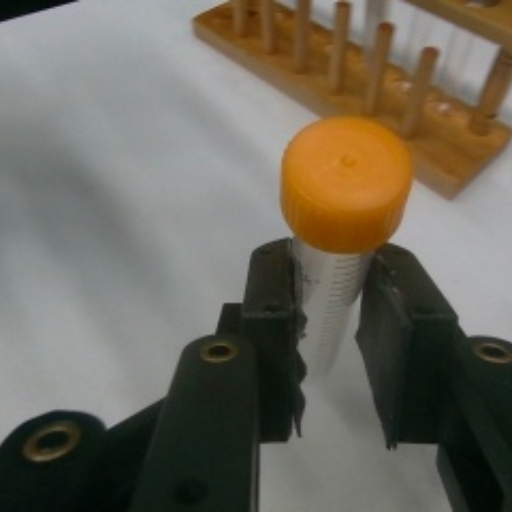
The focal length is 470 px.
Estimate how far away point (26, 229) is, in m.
0.26
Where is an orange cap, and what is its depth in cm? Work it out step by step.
Position in the image: (348, 163)
Edge pixels: (346, 118), (346, 252)
Size in pixels = 252 − 118 = 134 px
Actual size ≈ 1.8 cm
Distance = focal length × actual size ÷ size in pixels = 470 × 1.8 ÷ 134 = 6.3 cm
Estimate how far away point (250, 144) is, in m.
0.30
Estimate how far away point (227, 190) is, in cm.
27.4
